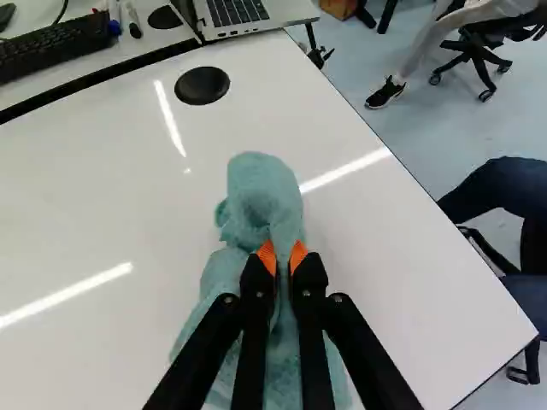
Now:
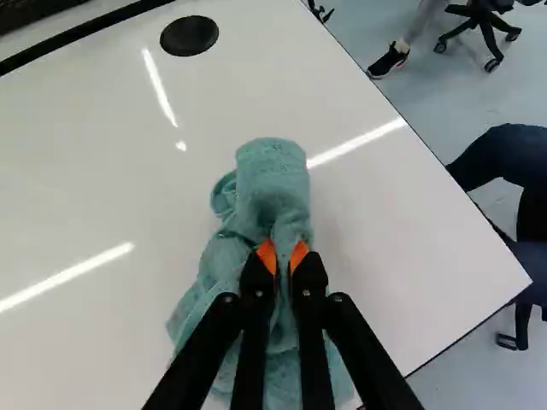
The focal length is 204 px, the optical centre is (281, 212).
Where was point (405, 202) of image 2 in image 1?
[410, 250]
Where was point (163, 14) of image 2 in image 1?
[178, 64]
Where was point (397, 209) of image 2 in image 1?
[402, 258]
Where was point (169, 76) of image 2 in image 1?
[182, 123]
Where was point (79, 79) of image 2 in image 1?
[96, 123]
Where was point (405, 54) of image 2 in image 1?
[401, 86]
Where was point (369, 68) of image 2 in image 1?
[367, 100]
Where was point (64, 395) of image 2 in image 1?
out of view
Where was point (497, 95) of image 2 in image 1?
[492, 124]
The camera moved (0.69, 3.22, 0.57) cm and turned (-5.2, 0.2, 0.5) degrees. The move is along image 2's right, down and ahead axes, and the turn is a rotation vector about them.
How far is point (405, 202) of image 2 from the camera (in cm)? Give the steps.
Same point in image 1: (410, 250)
Lens distortion: small
With the camera's turn undone = (410, 250) rotated by (5.2, -0.2, -0.5) degrees = (408, 230)
Shift in y = 230 - 202 = 28 px
Pixels from centre = 230 - 212 = 18 px
Depth = (focal length · move down - pixels from centre · move ahead) / shift = (204 · 3.22 - 18 · 0.57) / 28 = (656.88 - 10.26) / 28 = 646.62 / 28 = 23.1 cm
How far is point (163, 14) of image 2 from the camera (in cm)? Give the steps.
Same point in image 1: (178, 64)
Lens distortion: too large to triangulate
Estimated depth ≈ 32.0 cm
